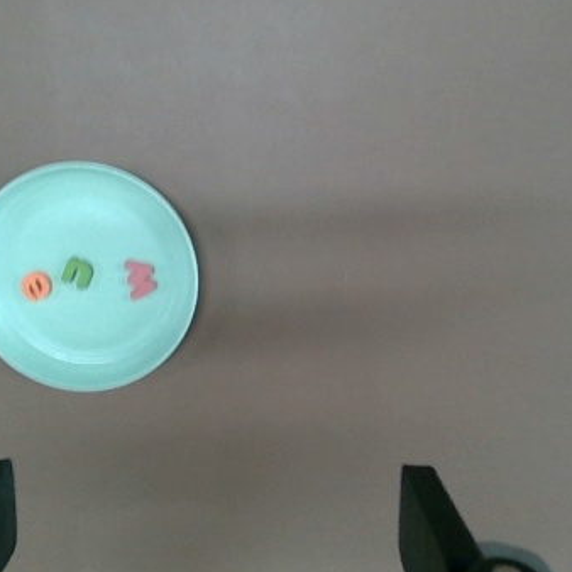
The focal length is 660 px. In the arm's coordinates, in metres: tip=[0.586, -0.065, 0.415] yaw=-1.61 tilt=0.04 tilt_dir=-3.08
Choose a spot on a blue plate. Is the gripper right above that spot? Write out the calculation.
Blue plate: pixel (80, 275)
Where the gripper would land: (237, 232)
Offset right in the picture ≈ -0.137 m
Offset up in the picture ≈ -0.035 m
Picture right, in the arm's axes = (cos(yaw), sin(yaw)) = (cos(-1.61), sin(-1.61)) = (-0.039, -0.999)
Picture up, in the arm's axes = (-sin(yaw), cos(yaw)) = (0.999, -0.039)
Move = offset right * picture right + offset up * picture up = -0.137 * (-0.039, -0.999) + (-0.035) * (0.999, -0.039) = (-0.030, 0.138) m
Goal = tip + move = (0.586, -0.065) + (-0.030, 0.138) = (0.556, 0.073) m
Distance to move = sqrt((-0.030)^2 + 0.138^2) = 0.141 m
Lined up (within 0.02 m)? 0.141 >= 0.02, so no
